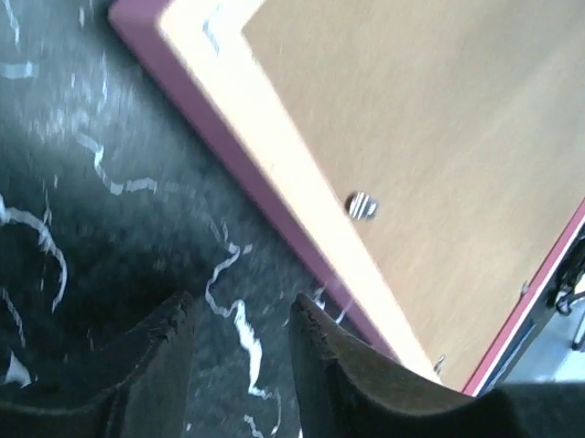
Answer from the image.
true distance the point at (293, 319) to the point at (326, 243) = 3.7 cm
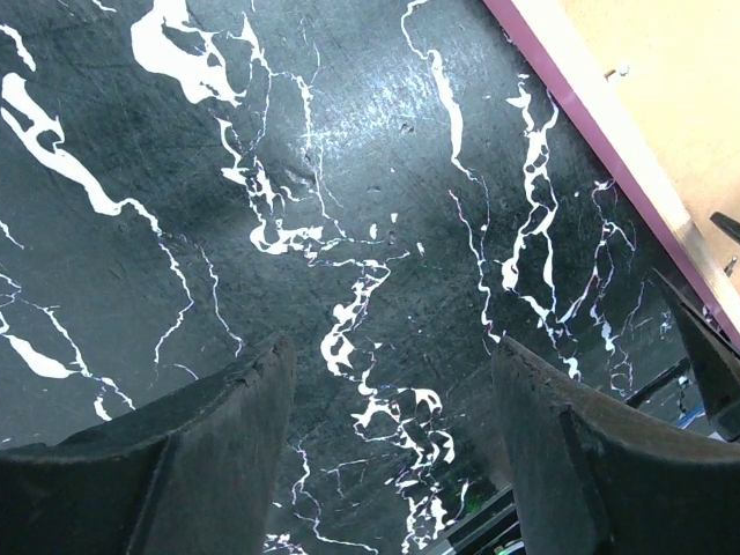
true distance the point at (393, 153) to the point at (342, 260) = 5.4 cm
